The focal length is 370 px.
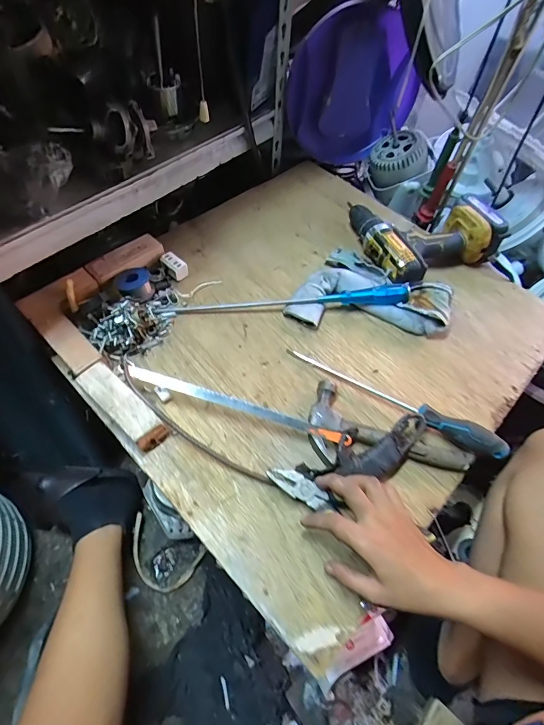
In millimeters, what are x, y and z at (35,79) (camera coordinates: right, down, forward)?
(-316, -379, 497)

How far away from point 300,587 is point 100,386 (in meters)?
0.329

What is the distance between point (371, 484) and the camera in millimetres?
399

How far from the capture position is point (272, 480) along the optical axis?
42.8cm

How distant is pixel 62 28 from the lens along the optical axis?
531mm

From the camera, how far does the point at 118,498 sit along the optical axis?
68.8 centimetres

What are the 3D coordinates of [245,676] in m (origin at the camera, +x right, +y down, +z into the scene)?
(-0.041, 0.496, 0.587)

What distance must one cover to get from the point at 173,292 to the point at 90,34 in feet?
1.300

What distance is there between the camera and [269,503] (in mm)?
439

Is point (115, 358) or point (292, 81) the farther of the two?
point (292, 81)

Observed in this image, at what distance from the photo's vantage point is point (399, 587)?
13.64 inches

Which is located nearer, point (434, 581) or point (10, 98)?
point (434, 581)

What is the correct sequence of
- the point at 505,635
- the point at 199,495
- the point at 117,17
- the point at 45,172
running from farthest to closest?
the point at 117,17
the point at 45,172
the point at 199,495
the point at 505,635

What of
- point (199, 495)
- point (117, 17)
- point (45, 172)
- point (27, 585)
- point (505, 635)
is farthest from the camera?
point (27, 585)

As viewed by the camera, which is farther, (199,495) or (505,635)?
(199,495)

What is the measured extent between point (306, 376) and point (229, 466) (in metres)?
0.168

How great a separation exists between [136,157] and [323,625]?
0.681m

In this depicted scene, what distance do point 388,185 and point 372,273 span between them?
11.21 inches

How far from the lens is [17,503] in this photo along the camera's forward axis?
2.246ft

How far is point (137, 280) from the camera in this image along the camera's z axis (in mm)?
553

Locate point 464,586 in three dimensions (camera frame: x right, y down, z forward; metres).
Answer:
(0.180, 0.210, 0.348)

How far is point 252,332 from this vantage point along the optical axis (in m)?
0.565

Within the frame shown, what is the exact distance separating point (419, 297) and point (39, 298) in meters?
0.558
